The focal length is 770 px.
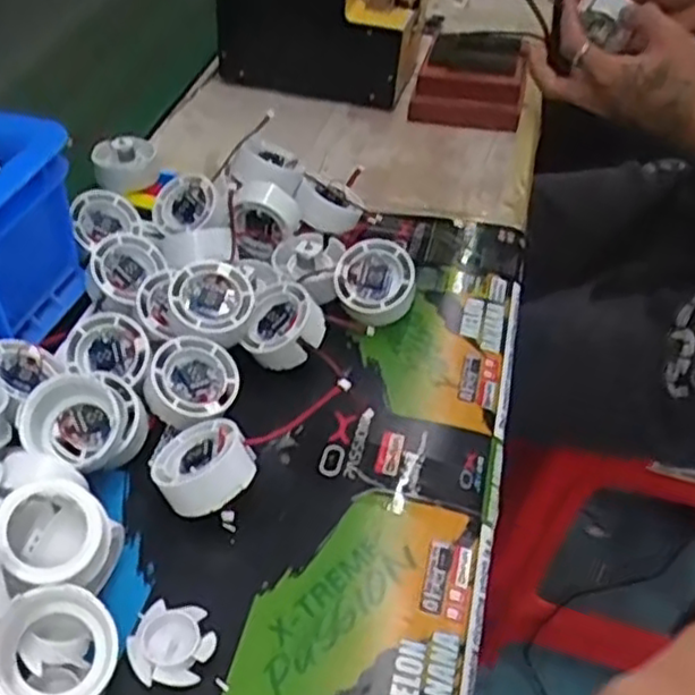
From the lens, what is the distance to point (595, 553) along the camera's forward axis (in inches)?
48.15

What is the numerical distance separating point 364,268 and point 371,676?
27.5 centimetres

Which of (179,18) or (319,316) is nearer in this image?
(319,316)

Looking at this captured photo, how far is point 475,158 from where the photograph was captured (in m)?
0.733

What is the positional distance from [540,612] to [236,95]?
72.0 centimetres

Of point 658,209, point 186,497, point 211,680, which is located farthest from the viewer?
point 658,209

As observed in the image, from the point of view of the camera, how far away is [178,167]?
2.338 ft

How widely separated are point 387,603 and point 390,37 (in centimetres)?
55.4

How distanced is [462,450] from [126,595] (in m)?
0.208

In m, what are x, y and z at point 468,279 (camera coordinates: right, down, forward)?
(0.087, -0.049, 0.576)

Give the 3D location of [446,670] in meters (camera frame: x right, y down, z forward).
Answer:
(0.047, 0.154, 0.365)

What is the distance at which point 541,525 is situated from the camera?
891 mm

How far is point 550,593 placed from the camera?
1.251 m

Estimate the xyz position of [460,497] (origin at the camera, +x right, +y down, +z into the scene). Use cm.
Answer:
(6.3, 8.5, 43.7)

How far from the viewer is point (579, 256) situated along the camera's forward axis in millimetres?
974

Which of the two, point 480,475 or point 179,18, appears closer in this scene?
point 480,475

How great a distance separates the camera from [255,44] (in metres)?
0.786

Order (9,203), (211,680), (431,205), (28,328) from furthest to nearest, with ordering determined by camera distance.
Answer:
(431,205) > (28,328) > (9,203) > (211,680)

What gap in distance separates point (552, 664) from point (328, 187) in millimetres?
774

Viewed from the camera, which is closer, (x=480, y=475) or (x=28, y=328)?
(x=480, y=475)

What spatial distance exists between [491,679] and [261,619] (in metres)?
0.806

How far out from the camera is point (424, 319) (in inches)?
21.55

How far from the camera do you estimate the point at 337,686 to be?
35.6 centimetres
